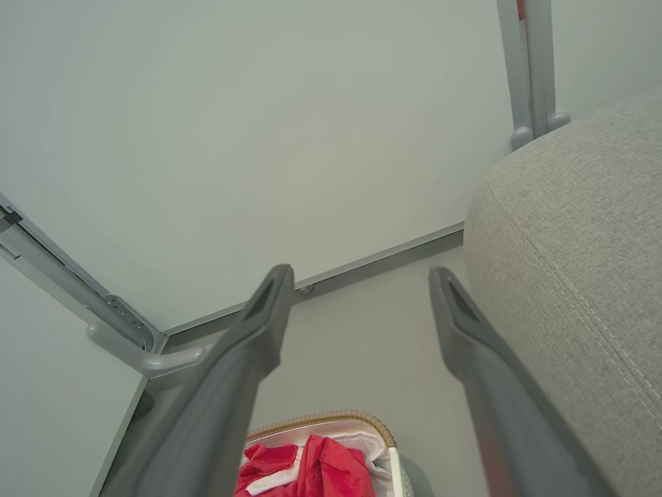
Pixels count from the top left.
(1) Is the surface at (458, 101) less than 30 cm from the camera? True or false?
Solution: False
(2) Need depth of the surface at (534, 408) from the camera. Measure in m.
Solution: Around 0.060 m
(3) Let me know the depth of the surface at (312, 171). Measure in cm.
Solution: Around 65.5 cm
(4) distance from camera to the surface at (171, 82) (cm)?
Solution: Around 55.8 cm
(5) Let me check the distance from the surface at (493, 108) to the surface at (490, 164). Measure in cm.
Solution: Around 10.9 cm
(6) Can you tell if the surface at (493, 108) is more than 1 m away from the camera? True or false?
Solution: False
